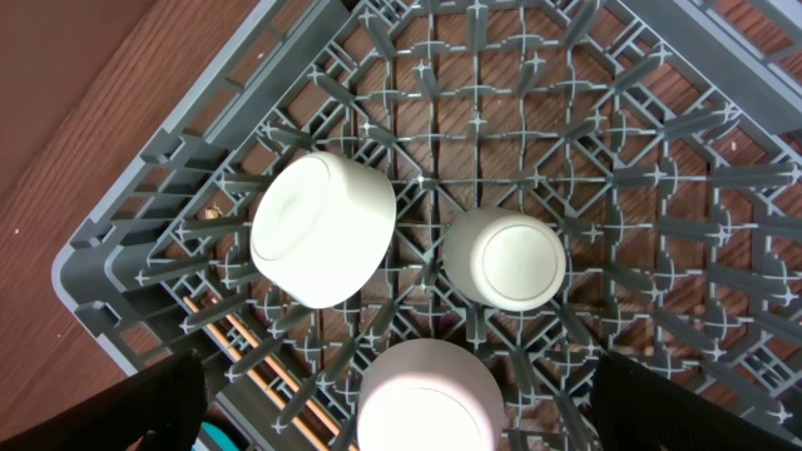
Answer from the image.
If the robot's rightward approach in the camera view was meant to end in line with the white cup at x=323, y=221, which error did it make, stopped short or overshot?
overshot
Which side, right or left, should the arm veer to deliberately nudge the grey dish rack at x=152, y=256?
left
